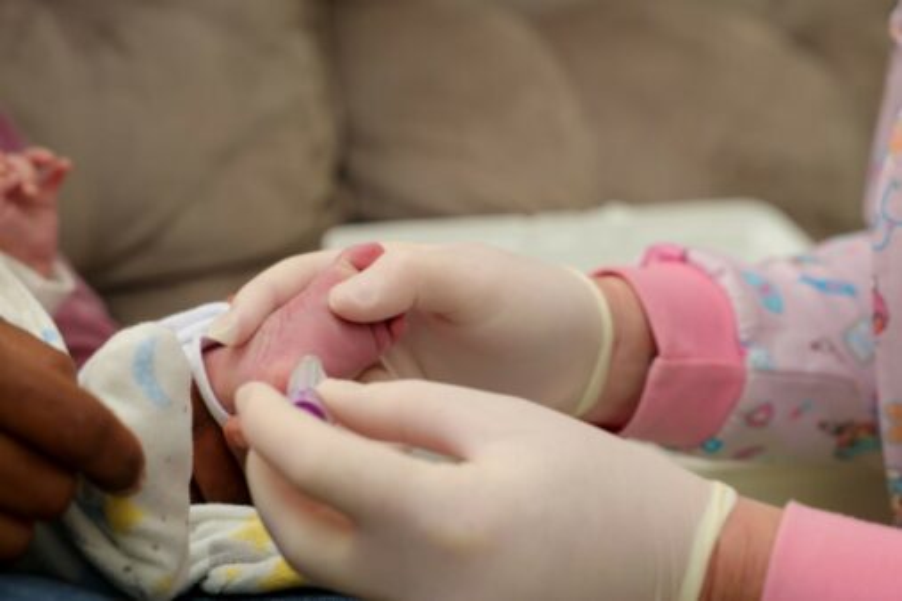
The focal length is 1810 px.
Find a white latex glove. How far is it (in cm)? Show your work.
Pixel: (463, 319)
Opposite edges: (249, 283), (609, 344)
Size in pixels = √((609 - 249)² + (344 - 283)²) = 365 px
Real size ≈ 16.0 cm
Depth = focal length · real size / size in pixels = 1810 · 16.0 / 365 = 79.3 cm
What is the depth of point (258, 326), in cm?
73.3
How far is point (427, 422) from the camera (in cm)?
66.5
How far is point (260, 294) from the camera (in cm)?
73.7
